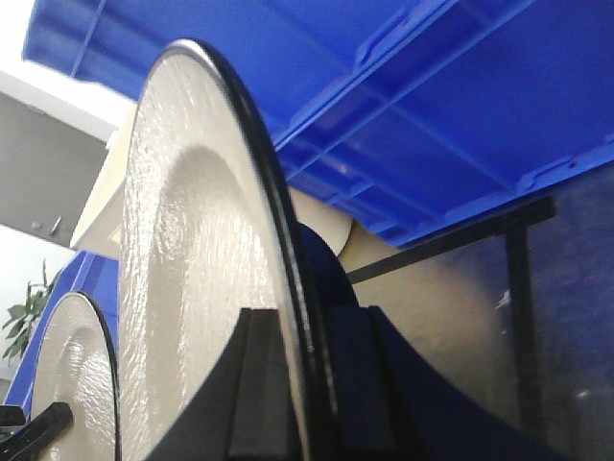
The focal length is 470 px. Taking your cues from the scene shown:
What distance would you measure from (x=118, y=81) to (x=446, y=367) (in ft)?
0.94

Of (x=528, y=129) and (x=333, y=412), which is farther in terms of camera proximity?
(x=528, y=129)

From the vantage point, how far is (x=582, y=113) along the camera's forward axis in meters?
0.27

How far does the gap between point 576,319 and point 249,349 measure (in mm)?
250

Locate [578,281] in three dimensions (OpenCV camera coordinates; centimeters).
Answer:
(16.3, 3.9, 28.5)

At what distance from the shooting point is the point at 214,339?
19.3 cm

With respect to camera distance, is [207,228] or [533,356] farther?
[533,356]

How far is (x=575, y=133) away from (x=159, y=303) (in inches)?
10.11

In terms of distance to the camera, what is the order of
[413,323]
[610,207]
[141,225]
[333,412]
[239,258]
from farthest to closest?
[413,323]
[610,207]
[141,225]
[239,258]
[333,412]

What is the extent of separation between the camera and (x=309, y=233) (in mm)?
205

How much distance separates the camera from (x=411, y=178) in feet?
1.11

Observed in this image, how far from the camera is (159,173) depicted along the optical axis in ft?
0.70

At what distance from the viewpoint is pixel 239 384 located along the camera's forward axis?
0.279 ft

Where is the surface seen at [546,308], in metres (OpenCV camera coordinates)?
(0.149, 0.057, 0.294)

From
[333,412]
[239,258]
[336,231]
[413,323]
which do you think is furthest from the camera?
[336,231]

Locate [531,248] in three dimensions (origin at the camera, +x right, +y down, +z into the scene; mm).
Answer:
(153, 21, 321)

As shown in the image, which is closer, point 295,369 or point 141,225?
point 295,369

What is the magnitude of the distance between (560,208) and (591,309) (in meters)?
0.07

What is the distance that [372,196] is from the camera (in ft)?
1.18

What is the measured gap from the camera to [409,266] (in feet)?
1.36

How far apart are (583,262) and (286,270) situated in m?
0.26

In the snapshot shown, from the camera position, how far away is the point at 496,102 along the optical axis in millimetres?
272

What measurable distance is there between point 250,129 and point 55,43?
210 mm
